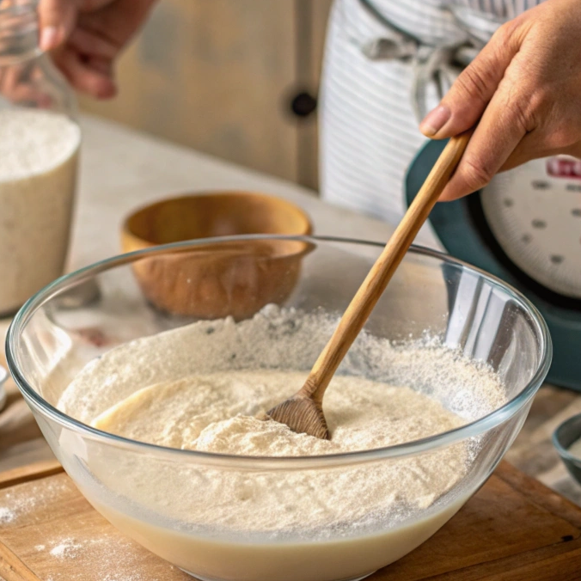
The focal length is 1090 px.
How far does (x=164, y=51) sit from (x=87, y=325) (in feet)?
5.53

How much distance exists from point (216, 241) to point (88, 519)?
0.24m

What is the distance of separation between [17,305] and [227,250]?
32cm

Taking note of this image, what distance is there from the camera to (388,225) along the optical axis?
1221mm

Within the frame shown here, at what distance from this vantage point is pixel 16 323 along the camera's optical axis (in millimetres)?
721

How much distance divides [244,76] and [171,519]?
176 cm

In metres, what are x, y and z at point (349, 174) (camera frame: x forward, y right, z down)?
(1.22, 0.07, -0.13)

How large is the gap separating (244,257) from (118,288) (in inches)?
4.2

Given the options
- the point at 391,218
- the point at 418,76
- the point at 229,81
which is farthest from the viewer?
the point at 229,81

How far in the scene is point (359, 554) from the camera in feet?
2.04

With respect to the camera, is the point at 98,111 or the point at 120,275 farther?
the point at 98,111

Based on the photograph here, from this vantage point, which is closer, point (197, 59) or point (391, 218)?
point (391, 218)

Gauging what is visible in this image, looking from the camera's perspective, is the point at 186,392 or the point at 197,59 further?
the point at 197,59

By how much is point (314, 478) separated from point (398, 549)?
0.06m

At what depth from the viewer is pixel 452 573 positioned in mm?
682

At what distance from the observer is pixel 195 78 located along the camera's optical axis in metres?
2.38

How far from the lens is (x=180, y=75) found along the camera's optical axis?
2405 millimetres

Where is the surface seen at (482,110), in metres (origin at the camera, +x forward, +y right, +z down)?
(0.74, 0.13, -0.12)

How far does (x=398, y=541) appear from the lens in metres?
0.63

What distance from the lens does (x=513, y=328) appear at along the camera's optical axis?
0.75 metres

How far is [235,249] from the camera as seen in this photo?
0.86 m

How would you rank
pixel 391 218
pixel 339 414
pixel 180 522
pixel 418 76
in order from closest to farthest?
1. pixel 180 522
2. pixel 339 414
3. pixel 418 76
4. pixel 391 218

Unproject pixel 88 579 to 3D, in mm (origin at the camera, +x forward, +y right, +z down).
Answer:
(668, -124, 178)
